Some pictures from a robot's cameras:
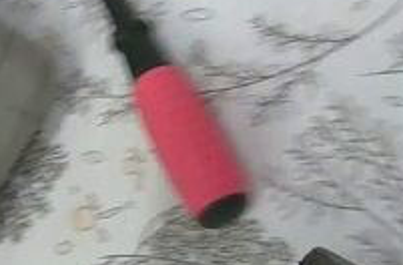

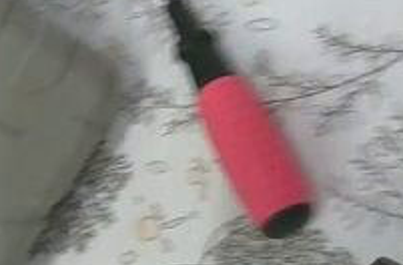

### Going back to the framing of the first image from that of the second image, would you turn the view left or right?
right

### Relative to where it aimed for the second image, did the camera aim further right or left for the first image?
right

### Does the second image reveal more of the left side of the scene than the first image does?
yes

